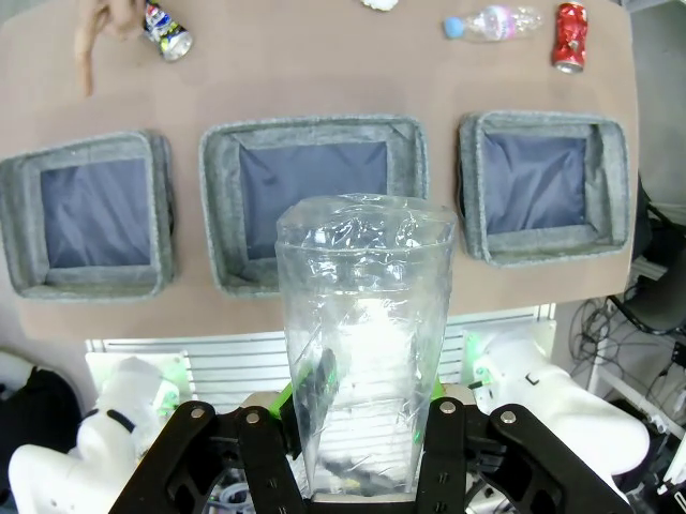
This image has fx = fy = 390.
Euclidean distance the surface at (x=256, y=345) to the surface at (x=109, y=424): 33 cm
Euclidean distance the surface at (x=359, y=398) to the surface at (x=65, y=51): 67 cm
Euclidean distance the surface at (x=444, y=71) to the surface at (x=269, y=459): 57 cm
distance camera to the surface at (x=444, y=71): 52 cm
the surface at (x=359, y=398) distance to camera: 10 cm
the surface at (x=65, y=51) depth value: 43 cm
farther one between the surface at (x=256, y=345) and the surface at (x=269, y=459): The surface at (x=256, y=345)
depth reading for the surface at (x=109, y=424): 52 cm
